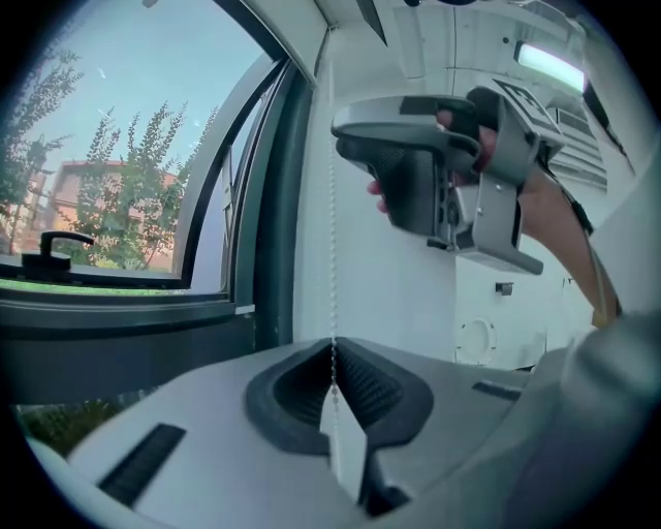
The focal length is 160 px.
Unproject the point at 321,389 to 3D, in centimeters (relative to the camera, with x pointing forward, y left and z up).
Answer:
(8.8, 0.7, -8.5)

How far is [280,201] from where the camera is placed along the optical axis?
9.05 inches

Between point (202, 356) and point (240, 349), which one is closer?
point (202, 356)

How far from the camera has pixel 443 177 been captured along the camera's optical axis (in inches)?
3.72

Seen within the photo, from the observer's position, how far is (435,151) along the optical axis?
0.080 metres

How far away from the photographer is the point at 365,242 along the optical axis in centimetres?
20.8

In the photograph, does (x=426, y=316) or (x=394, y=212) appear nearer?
(x=394, y=212)

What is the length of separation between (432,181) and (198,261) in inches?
17.36

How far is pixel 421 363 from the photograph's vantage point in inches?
2.53

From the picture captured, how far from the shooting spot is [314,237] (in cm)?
24.3

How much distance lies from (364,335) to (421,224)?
15.7 cm

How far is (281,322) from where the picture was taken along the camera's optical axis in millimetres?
214

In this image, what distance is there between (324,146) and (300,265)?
0.744 feet

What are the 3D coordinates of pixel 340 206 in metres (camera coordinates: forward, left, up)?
(0.229, -0.013, 0.088)

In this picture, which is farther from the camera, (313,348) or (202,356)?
(202,356)

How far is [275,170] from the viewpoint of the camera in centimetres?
23.9

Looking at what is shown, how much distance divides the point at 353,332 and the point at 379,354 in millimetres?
133

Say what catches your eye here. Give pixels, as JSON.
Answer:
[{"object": "bead chain", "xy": [333, 207]}]
